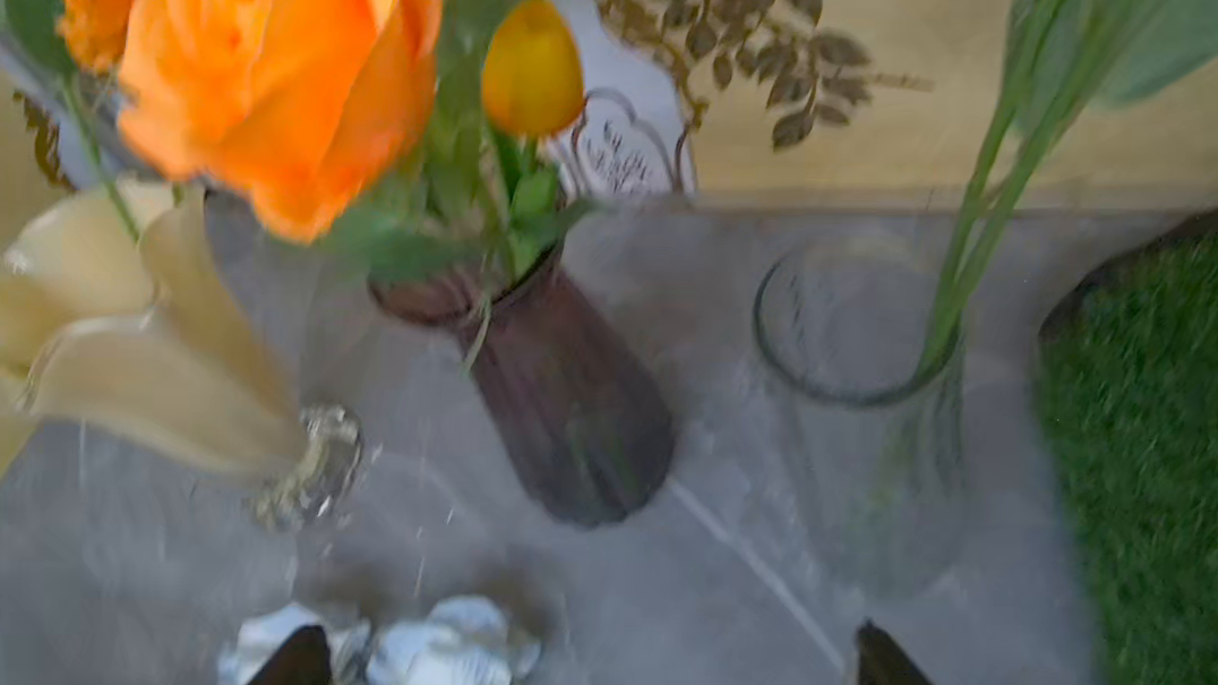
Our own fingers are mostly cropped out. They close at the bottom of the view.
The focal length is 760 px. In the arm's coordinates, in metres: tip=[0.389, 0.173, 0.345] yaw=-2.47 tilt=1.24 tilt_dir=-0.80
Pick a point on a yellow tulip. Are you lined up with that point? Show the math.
Yellow tulip: at (532, 63)
Spot straight below the gripper: below the picture
Error right in the picture: about -0.026 m
Error up in the picture: about 0.174 m
Picture right, in the arm's axes = (cos(yaw), sin(yaw)) = (cos(-2.47), sin(-2.47)) = (-0.783, -0.622)
Picture up, in the arm's axes = (-sin(yaw), cos(yaw)) = (0.622, -0.783)
Move = error right * picture right + error up * picture up = -0.026 * (-0.783, -0.622) + 0.174 * (0.622, -0.783) = (0.129, -0.120) m
Goal = tip + move = (0.389, 0.173) + (0.129, -0.120) = (0.518, 0.053) m
Length of the move = sqrt(0.129^2 + (-0.120)^2) = 0.176 m
Lined up (within 0.02 m)? 0.176 >= 0.02, so no
